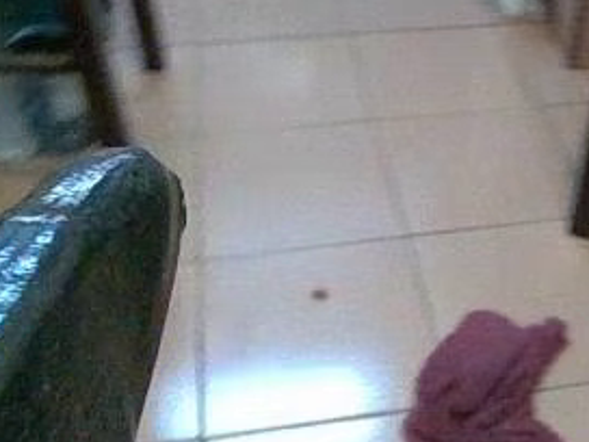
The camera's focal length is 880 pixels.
Ranking the surface at <286, 300> and the surface at <137, 196> by distance from the camera, which comes out farther? Return JSON.
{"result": "surface at <286, 300>"}
is the surface at <457, 267> further away than 200 cm from cam
Return JSON.
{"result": false}
The surface at <553, 399> from the surface at <286, 300>, distance in cm? Return JSON.
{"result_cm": 33}
What is the depth value of the surface at <553, 399> in cm? Return JSON.
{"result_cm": 94}
